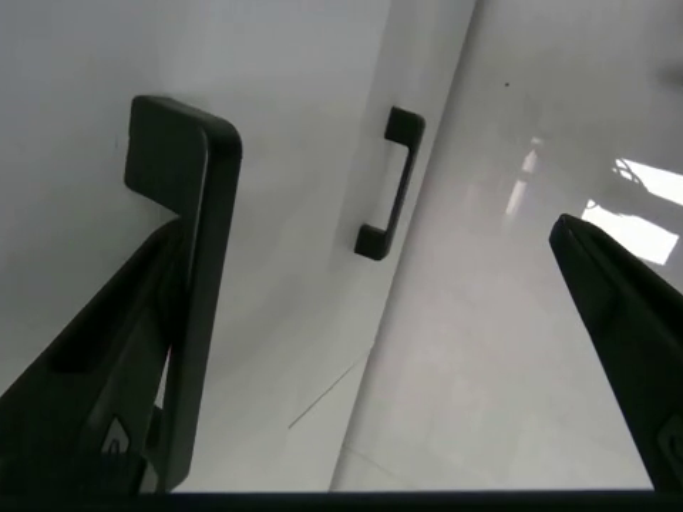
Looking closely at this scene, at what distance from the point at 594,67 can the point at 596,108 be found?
0.122ft

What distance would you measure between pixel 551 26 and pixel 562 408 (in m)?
0.387

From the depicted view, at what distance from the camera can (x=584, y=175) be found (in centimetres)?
44.2

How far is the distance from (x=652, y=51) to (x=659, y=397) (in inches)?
16.96

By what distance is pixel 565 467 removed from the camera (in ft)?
1.610

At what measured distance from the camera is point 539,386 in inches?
19.48

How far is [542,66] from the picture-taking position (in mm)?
439

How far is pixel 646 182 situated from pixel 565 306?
0.140m

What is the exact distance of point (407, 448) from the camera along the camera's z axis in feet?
1.915

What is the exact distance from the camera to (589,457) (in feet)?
1.562

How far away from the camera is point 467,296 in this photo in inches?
19.81

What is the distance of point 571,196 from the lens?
17.79 inches

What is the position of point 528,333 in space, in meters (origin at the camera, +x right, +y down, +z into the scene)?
(0.201, 0.083, 0.492)

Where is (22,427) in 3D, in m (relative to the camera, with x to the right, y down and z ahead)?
(-0.048, 0.026, 0.069)

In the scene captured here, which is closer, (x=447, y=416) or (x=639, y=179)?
(x=639, y=179)

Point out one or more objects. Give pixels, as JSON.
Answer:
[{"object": "black drawer handle", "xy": [184, 157]}]

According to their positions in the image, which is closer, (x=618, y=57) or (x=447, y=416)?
(x=618, y=57)
